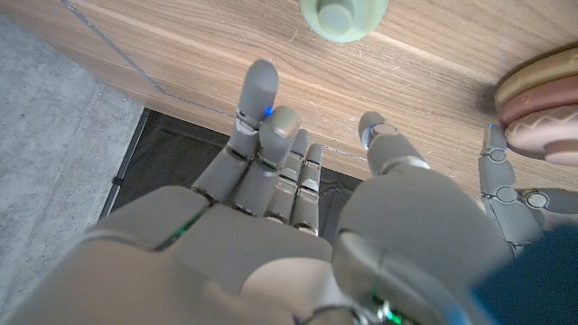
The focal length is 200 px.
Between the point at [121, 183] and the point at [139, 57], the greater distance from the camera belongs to the point at [121, 183].
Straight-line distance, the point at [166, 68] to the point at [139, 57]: two inches.
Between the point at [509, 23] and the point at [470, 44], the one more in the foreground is the point at [509, 23].
